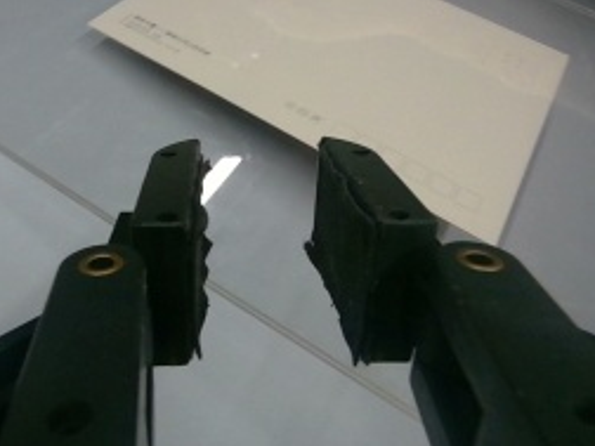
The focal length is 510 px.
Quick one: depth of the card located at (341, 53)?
It's about 258 mm away.

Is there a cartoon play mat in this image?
No

